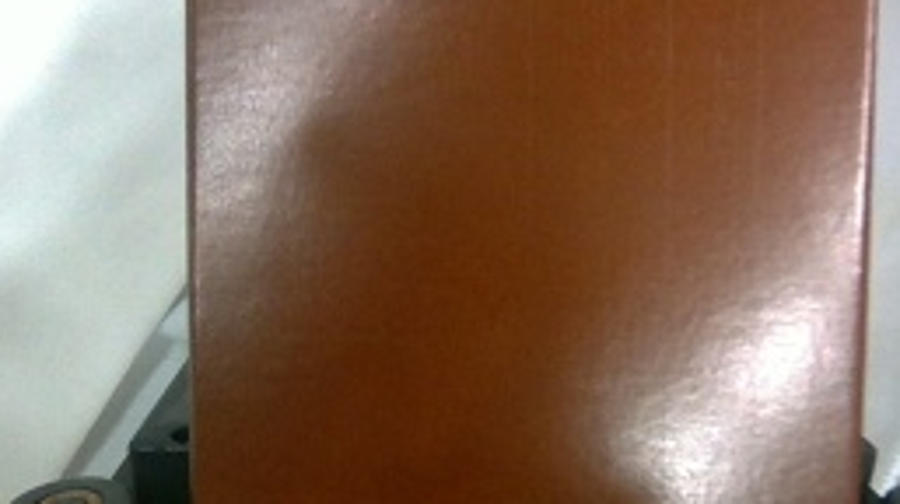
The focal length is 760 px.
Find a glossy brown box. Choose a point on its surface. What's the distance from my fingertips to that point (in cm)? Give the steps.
Where the fingertips would meet: at (460, 401), depth ≈ 11.4 cm
Glossy brown box: at (530, 351), depth ≈ 6.8 cm
Forward = object depth − fingertip depth = 6.8 − 11.4 = -4.6 cm
Right of the fingertips ≈ 0.2 cm
Down from the fingertips ≈ -0.7 cm
Distance = √(forward² + right² + down²) = √((-4.6)² + 0.2² + (-0.7)²) = 4.7 cm
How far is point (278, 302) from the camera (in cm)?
6.8
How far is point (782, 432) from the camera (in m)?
0.068
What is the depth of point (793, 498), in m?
0.068
